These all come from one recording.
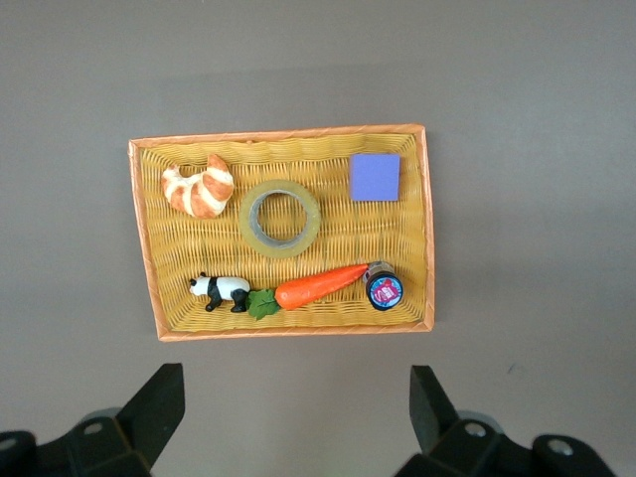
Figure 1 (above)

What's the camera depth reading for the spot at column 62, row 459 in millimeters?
Roughly 99 millimeters
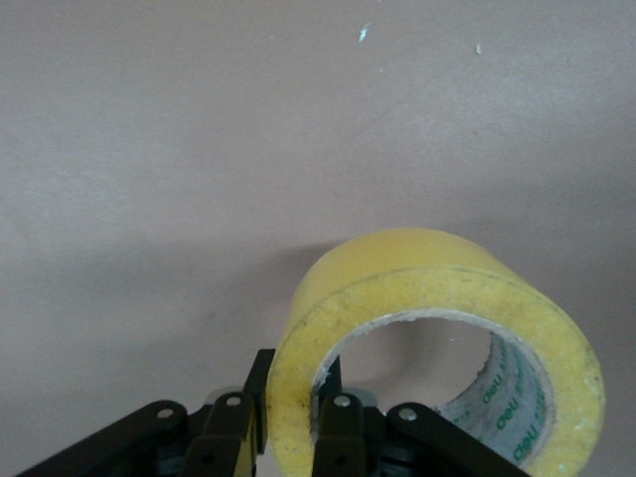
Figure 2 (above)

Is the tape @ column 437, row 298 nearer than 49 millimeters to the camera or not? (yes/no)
No
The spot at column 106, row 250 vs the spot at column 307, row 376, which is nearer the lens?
The spot at column 307, row 376
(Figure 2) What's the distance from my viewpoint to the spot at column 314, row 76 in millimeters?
Roughly 215 millimeters
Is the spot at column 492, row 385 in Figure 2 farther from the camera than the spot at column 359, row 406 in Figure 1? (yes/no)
No
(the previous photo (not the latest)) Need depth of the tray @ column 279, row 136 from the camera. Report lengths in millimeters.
Roughly 506 millimeters
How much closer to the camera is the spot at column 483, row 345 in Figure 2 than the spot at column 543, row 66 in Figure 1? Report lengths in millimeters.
308 millimeters
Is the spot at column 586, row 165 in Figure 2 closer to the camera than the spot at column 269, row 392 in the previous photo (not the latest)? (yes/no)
Yes
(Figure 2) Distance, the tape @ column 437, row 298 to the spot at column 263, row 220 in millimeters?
Roughly 134 millimeters
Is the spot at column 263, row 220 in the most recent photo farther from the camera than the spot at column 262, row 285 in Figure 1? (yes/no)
No
